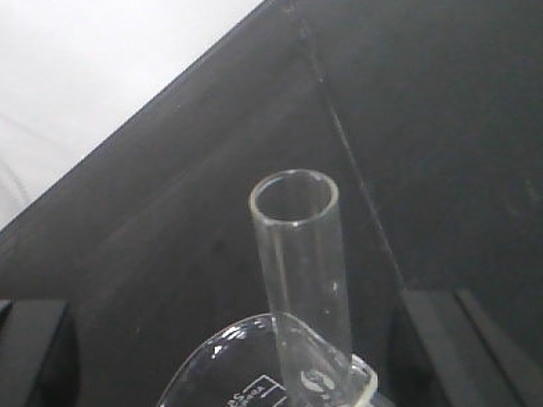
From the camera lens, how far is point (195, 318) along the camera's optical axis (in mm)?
428

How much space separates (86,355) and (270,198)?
1.291ft

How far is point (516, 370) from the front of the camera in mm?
89

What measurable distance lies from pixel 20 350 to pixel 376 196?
298 mm

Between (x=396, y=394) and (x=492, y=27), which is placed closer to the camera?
(x=396, y=394)

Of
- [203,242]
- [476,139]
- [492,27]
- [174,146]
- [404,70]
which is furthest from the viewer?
[174,146]

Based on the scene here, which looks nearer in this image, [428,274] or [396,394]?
[396,394]

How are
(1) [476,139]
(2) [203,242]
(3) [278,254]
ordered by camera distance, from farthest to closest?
(2) [203,242] > (1) [476,139] > (3) [278,254]

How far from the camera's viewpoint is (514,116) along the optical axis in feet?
1.108

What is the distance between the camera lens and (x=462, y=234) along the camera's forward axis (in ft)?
1.044

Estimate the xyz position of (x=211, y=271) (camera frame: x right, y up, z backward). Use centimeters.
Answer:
(-4.1, -4.6, -44.5)

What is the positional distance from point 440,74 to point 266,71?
0.201 m

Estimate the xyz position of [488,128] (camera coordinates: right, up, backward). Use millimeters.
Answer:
(111, 39, -346)

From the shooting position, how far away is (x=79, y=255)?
61.6cm

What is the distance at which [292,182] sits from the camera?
0.482ft

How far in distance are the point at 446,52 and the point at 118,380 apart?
0.302 metres

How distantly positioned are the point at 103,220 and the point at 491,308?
1.384ft

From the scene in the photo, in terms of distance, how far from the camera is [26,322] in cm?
10.0

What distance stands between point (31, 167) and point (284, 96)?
340 millimetres

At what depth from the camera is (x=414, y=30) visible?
17.49 inches

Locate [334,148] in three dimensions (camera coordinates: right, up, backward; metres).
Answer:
(0.041, 0.036, -0.430)

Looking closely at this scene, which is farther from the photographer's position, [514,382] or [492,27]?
[492,27]

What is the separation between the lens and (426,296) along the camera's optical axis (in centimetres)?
10.6
